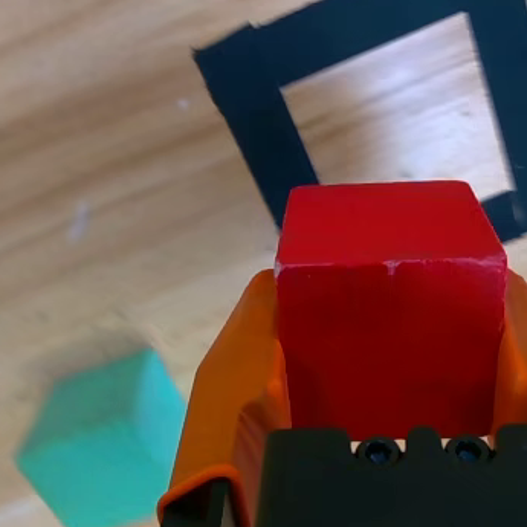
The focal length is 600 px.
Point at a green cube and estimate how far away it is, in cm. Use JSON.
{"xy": [96, 452], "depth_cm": 18.6}
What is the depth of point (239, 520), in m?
0.089
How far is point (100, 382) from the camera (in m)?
0.208
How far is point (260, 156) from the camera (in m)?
0.197
